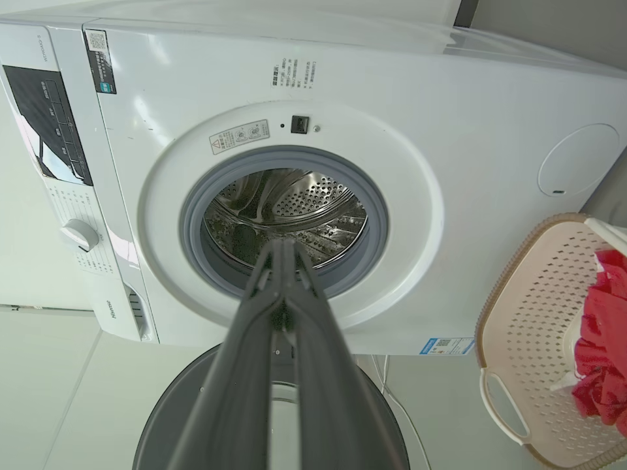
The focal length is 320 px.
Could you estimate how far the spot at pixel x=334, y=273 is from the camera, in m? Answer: Roughly 0.652 m.
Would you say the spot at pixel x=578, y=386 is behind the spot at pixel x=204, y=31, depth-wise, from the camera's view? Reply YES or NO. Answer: YES.
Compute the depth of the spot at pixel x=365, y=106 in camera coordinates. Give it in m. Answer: Roughly 0.391 m.
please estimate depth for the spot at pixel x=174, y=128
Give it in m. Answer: Roughly 0.380 m.
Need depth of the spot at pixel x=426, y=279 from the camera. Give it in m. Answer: Roughly 0.604 m.
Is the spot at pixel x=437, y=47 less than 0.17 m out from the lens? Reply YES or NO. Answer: NO.
